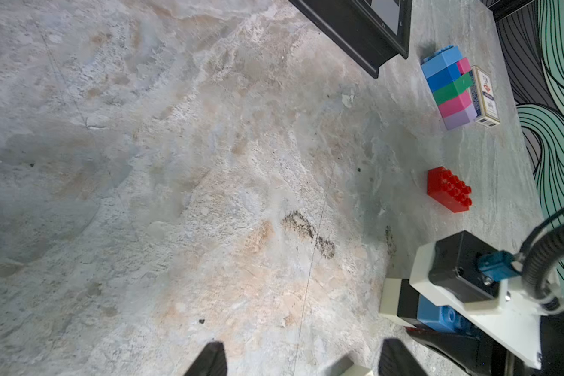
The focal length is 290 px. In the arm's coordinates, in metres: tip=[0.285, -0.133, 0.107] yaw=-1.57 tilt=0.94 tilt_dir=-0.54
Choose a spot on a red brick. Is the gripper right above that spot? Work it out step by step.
Red brick: pixel (448, 189)
Going straight down, the gripper lands at: (205, 321)
Offset right in the picture ~ 0.275 m
Offset up in the picture ~ 0.121 m
Picture right, in the arm's axes = (cos(yaw), sin(yaw)) = (cos(-1.57), sin(-1.57)) = (0.001, -1.000)
Picture up, in the arm's axes = (-sin(yaw), cos(yaw)) = (1.000, 0.001)
Move = offset right * picture right + offset up * picture up = 0.275 * (0.001, -1.000) + 0.121 * (1.000, 0.001) = (0.121, -0.275) m
Target = tip + move = (0.285, -0.133) + (0.121, -0.275) = (0.406, -0.408) m
Length of the move = sqrt(0.121**2 + (-0.275)**2) = 0.300 m
Lined up (within 0.02 m)? 0.300 >= 0.02, so no
